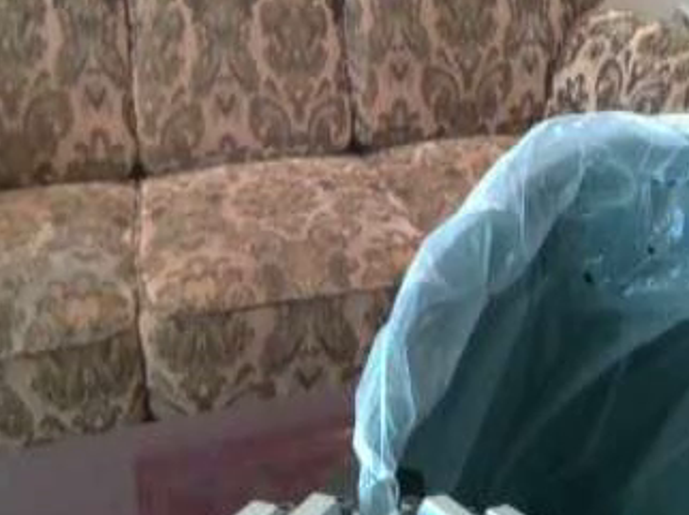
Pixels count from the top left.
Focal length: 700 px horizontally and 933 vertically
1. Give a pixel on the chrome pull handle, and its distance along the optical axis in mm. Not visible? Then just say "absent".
absent
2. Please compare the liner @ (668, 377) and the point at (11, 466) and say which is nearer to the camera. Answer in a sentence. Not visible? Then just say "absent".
Of the liner @ (668, 377) and the point at (11, 466), the shallower in depth is the liner @ (668, 377).
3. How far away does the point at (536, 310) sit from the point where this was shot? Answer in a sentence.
Measured from the camera, the point at (536, 310) is 280 mm away.
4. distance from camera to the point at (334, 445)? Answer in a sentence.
From the lens, the point at (334, 445) is about 790 mm away.
